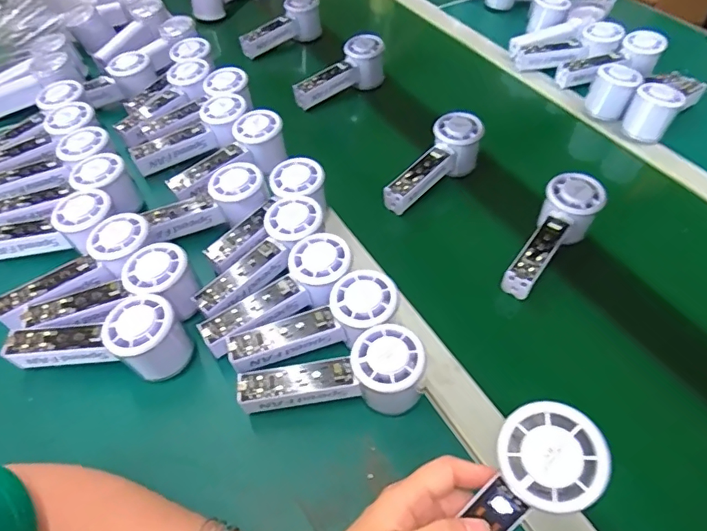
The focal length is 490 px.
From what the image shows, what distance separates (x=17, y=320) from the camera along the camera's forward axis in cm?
43.6

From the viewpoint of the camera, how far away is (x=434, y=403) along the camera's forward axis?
1.356ft

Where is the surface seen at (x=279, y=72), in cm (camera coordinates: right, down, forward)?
(-13.0, -33.9, 85.5)

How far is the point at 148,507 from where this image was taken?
31.7 centimetres

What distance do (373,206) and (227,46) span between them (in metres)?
0.41

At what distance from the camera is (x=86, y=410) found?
417 millimetres

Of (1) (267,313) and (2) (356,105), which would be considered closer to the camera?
(1) (267,313)

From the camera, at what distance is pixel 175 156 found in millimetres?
601

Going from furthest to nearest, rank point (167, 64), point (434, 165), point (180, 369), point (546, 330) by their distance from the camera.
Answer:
point (546, 330) > point (167, 64) > point (434, 165) > point (180, 369)

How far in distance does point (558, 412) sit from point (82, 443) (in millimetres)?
364

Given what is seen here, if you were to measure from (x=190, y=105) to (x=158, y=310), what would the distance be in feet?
1.11

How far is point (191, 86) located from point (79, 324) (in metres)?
0.36

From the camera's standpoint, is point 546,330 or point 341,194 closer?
point 546,330

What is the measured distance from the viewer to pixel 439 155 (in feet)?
1.91

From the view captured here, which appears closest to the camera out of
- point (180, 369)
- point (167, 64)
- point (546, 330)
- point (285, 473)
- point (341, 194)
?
point (285, 473)

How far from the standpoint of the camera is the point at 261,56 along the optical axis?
32.40 inches

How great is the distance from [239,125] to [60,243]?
23.3 centimetres

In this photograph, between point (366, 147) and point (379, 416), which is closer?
point (379, 416)

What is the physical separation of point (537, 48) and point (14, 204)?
74.7 cm

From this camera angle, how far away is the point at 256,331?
1.392 feet

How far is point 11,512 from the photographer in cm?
26.1

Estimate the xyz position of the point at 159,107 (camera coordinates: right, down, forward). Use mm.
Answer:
(-255, -208, 641)

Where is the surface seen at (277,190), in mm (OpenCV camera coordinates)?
(-80, -79, 513)
